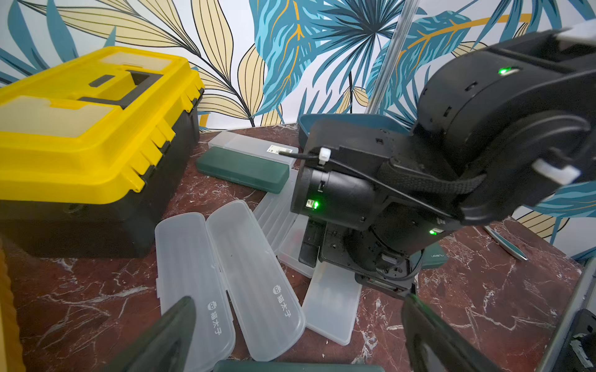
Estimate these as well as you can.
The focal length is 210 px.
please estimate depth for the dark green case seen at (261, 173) 431 millimeters.
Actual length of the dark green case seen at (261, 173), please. 198 millimeters.
